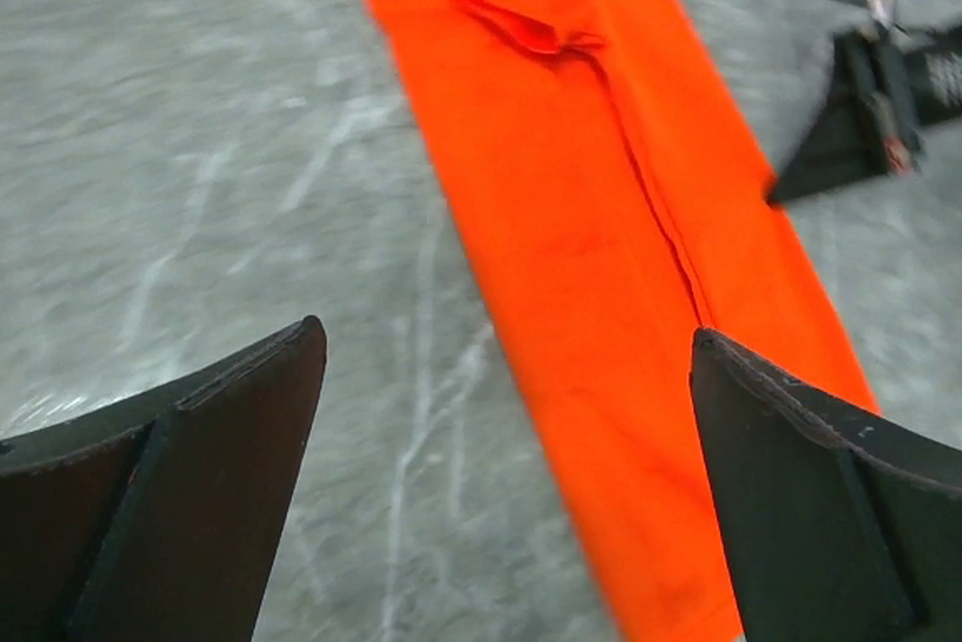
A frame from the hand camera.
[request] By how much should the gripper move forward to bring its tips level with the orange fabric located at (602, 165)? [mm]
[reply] 237 millimeters.
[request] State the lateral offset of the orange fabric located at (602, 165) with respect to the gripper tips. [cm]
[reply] Right by 4.9 centimeters.
